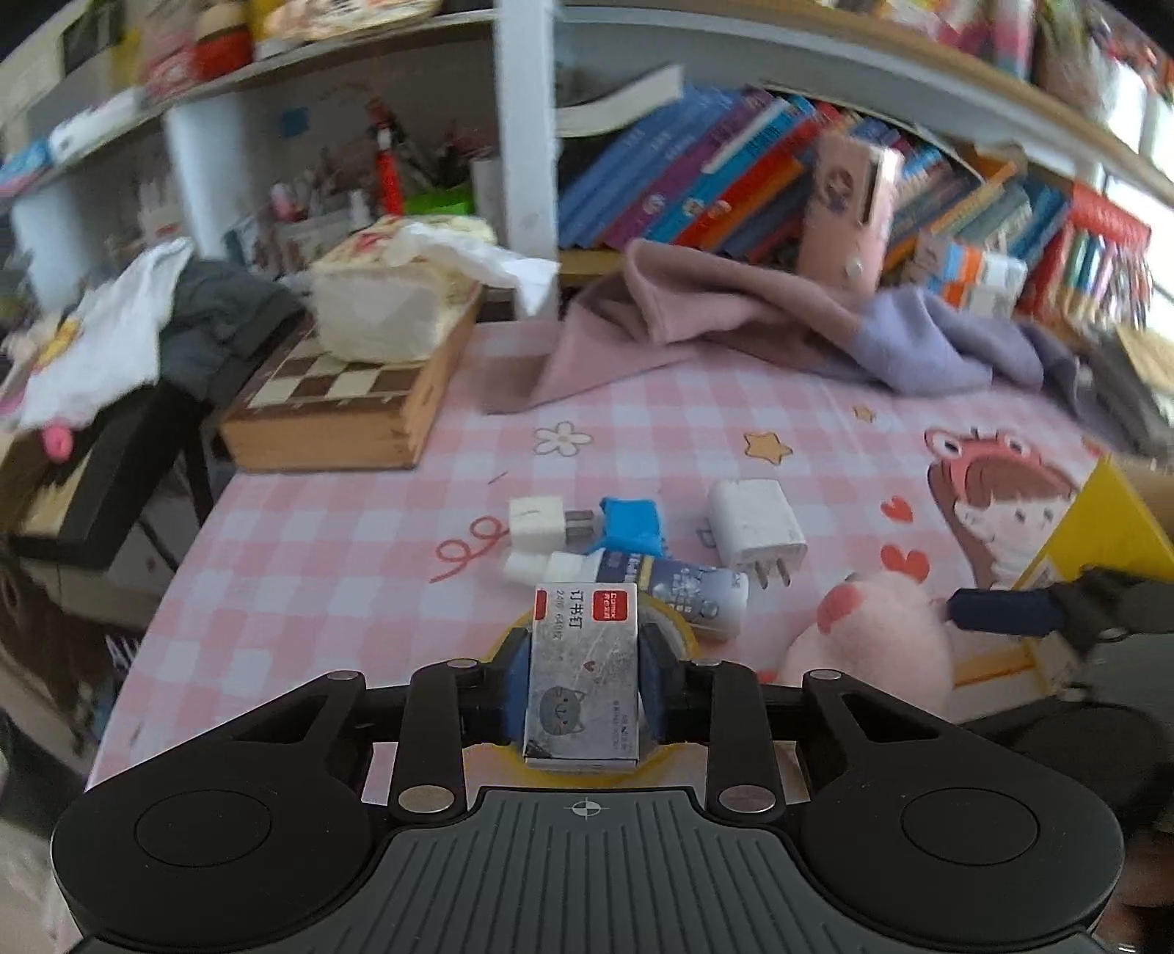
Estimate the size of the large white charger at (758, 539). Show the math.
Real size ~ 5.7 cm
Opposite edges: (740, 479), (770, 576)
Apparent size = sqrt((770 - 740)**2 + (576 - 479)**2) = 102 px
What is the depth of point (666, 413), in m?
0.392
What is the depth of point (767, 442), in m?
0.370
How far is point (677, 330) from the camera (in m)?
0.397
